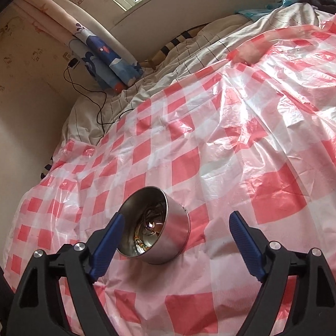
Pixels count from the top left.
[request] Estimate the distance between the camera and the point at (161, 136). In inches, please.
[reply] 13.9 inches
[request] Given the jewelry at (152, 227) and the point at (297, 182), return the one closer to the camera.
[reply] The point at (297, 182)
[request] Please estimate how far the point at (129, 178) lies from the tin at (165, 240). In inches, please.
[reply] 7.8 inches
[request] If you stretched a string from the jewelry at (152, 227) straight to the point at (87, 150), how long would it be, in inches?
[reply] 22.3 inches
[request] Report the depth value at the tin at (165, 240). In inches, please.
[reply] 6.2 inches
